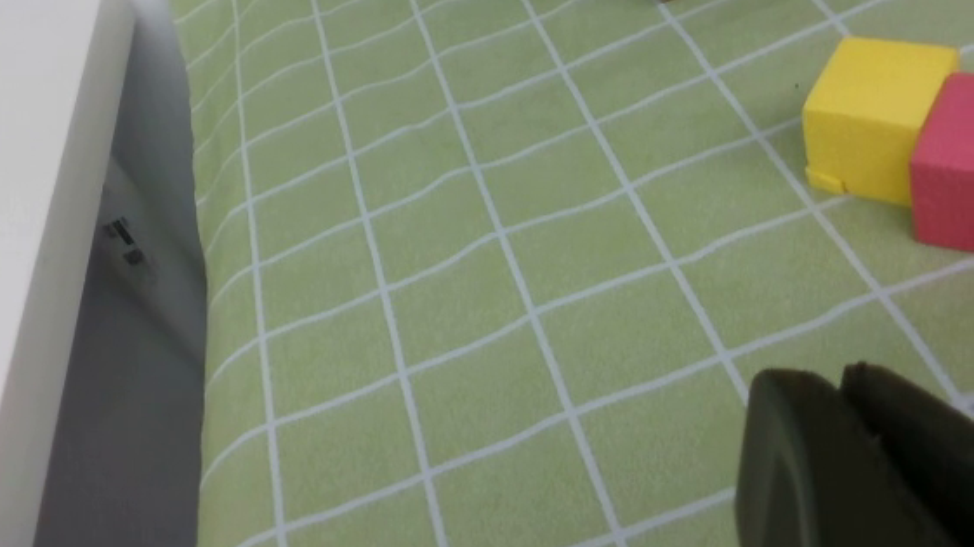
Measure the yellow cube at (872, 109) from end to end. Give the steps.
Physical span ≈ 4.9 cm
Endpoints: (845, 191), (896, 42)
Apparent span = √((896 − 845)² + (191 − 42)²) = 157 px
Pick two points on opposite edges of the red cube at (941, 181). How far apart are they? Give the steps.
Physical span ≈ 4.6 cm
Endpoints: (941, 89), (941, 245)
Apparent span = 245 − 89 = 156 px
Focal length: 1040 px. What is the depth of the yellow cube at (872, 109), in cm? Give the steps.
Depth = focal length × physical span / apparent span = 1040 × 4.9 / 157 = 32.5 cm
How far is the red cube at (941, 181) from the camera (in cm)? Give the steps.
Depth = focal length × physical span / apparent span = 1040 × 4.6 / 156 = 30.7 cm
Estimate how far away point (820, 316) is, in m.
0.315
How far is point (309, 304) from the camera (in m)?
0.397
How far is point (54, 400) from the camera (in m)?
0.431
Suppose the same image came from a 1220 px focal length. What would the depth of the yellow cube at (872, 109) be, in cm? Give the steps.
Depth = focal length × physical span / apparent span = 1220 × 4.9 / 157 = 38.1 cm
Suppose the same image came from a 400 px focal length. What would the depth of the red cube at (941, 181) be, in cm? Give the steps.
Depth = focal length × physical span / apparent span = 400 × 4.6 / 156 = 11.8 cm
